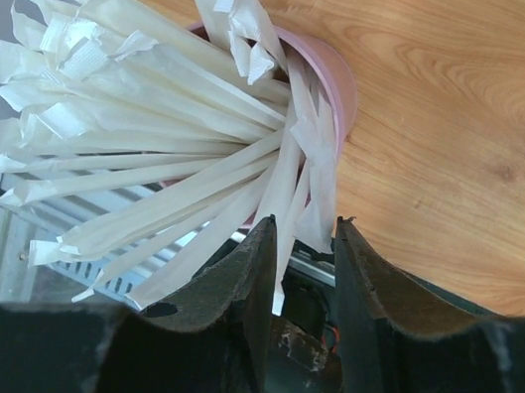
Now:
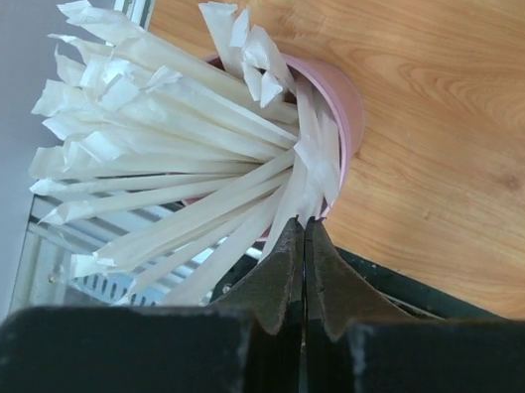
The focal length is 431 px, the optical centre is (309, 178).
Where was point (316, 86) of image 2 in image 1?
[309, 63]
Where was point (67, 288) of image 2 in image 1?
[39, 267]
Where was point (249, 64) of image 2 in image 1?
[237, 33]
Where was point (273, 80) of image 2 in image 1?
[263, 55]
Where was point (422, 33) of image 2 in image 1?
[422, 12]
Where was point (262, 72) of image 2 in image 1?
[251, 45]
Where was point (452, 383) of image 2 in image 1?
on the gripper
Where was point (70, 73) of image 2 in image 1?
[29, 35]
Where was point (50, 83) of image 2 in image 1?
[4, 45]
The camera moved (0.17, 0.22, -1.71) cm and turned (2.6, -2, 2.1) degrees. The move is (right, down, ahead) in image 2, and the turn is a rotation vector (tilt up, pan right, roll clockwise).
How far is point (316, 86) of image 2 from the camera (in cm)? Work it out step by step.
Match in image 1: (309, 63)
Lens distortion: small
Without the rotation = (309, 63) rotated by (-2.6, 2, -2.1) degrees = (320, 83)
Shift in x = 320 - 316 = 4 px, too small to triangulate
Estimated depth ~ 22.8 cm
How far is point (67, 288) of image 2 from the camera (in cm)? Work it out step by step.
Match in image 1: (39, 267)
Lens distortion: small
Without the rotation = (39, 267) rotated by (-2.6, 2, -2.1) degrees = (60, 295)
Shift in x = 60 - 67 = -7 px, too small to triangulate
Estimated depth ~ 46.1 cm
